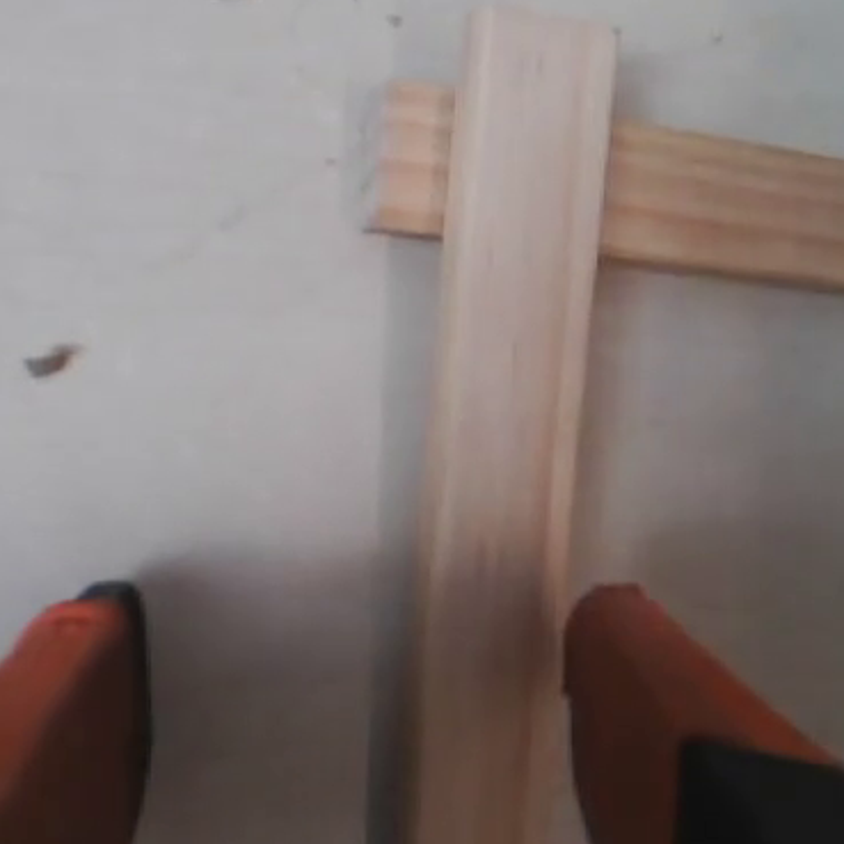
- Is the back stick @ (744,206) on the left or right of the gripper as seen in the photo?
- Right
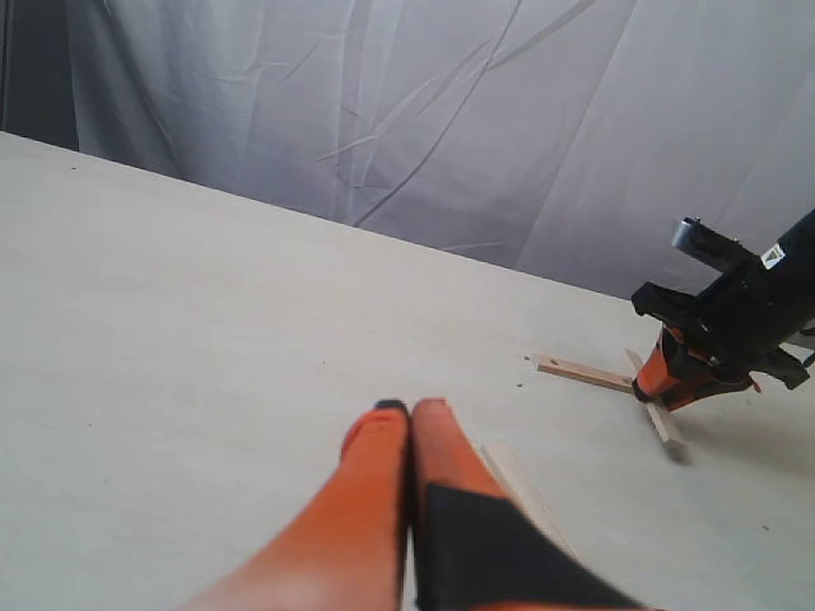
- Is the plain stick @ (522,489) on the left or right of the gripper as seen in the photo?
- Right
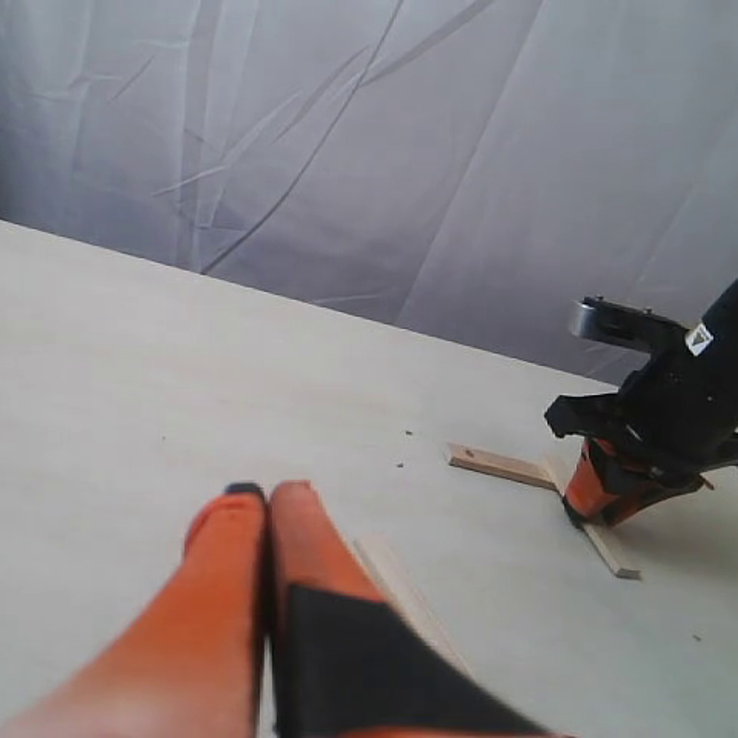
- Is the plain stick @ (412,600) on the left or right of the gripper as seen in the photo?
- Right
